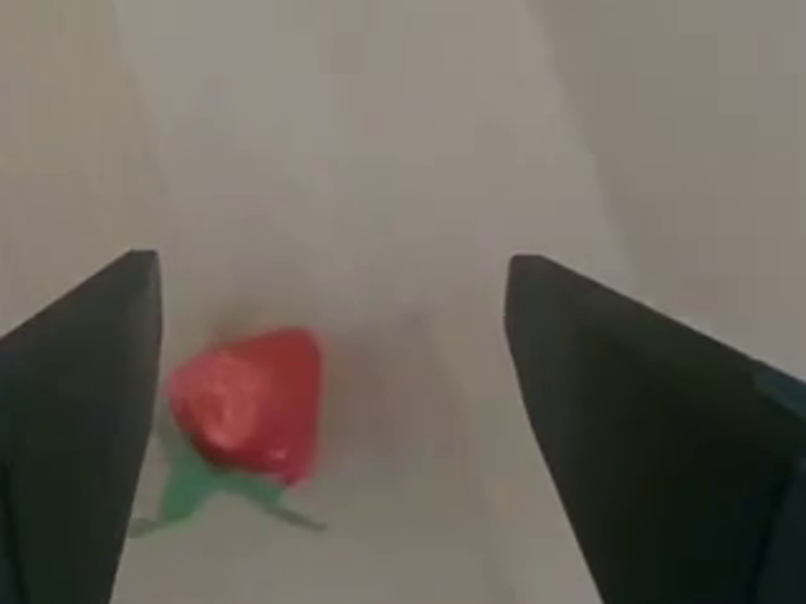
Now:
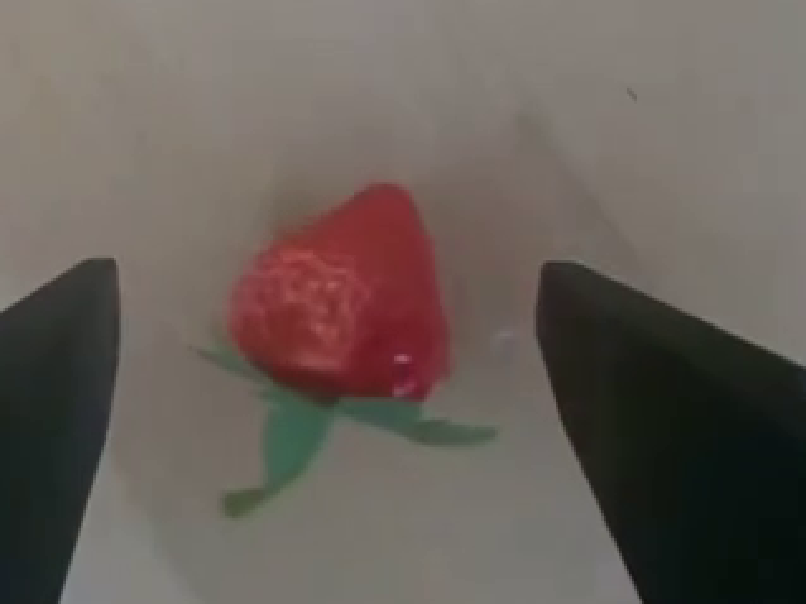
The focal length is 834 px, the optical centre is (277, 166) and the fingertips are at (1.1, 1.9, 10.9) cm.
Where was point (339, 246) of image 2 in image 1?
[261, 362]
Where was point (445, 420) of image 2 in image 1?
[294, 511]
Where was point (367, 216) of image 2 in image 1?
[284, 346]
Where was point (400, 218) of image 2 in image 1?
[306, 356]
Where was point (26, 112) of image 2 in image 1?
[54, 185]
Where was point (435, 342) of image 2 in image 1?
[306, 450]
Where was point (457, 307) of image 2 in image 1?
[327, 430]
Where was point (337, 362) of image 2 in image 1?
[236, 443]
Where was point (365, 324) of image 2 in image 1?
[262, 423]
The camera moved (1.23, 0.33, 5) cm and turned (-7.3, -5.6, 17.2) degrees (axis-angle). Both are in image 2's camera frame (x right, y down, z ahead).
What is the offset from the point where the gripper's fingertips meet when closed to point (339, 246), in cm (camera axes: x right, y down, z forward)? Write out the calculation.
In image 1: (261, 362)
Lens distortion: small
With the camera's turn undone = (261, 362) rotated by (7.3, 5.6, -17.2) degrees = (383, 239)
Disparity in x = 383 - 339 = 44 px
Pixels from centre = 383 - 277 = 106 px
Depth = (focal length * move right - pixels from centre * move ahead) / disparity = (834 * 1.23 - 106 * 5) / 44 = (1025.82 - 530) / 44 = 495.82 / 44 = 11.3 cm
Right of the camera = (x - centre x) * depth / focal length = (339 - 277) * 11.3 / 834 = 0.8 cm
Down from the camera = (y - centre y) * depth / focal length = (246 - 166) * 11.3 / 834 = 1.1 cm
Offset = (right, down, depth) - fingertips = (0.8, 1.1, 11.3) - (1.1, 1.9, 10.9) = (-0.3, -0.8, 0.4) cm
Between the fingers? maybe
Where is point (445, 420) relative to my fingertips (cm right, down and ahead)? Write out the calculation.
In image 1: (294, 511)
Lens distortion: small
With the camera's turn undone = (294, 511) rotated by (7.3, 5.6, -17.2) degrees = (456, 365)
Disparity in y = 365 - 420 = -55 px
Pixels from centre = 365 - 166 = 199 px
Depth = (focal length * move down - pixels from centre * move ahead) / disparity = (834 * 0.33 - 199 * 5) / (-55) = (275.22 - 995) / (-55) = -719.78 / (-55) = 13.1 cm
Right of the camera = (x - centre x) * depth / focal length = (445 - 277) * 13.1 / 834 = 2.6 cm
Down from the camera = (y - centre y) * depth / focal length = (420 - 166) * 13.1 / 834 = 4.0 cm
Offset = (right, down, depth) - fingertips = (2.6, 4.0, 13.1) - (1.1, 1.9, 10.9) = (1.5, 2.1, 2.2) cm
Between the fingers? no
